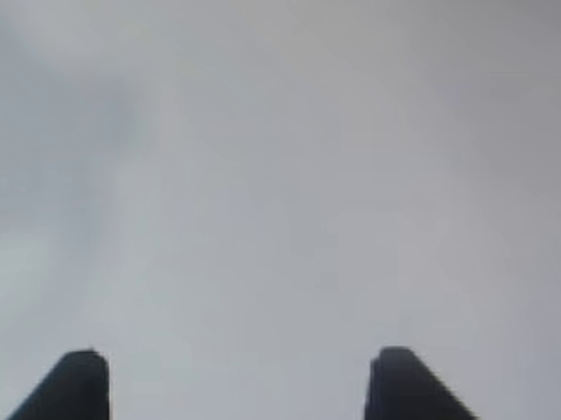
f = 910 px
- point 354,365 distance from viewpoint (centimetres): 26.0
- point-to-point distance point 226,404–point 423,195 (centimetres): 8.0
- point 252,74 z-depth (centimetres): 24.3
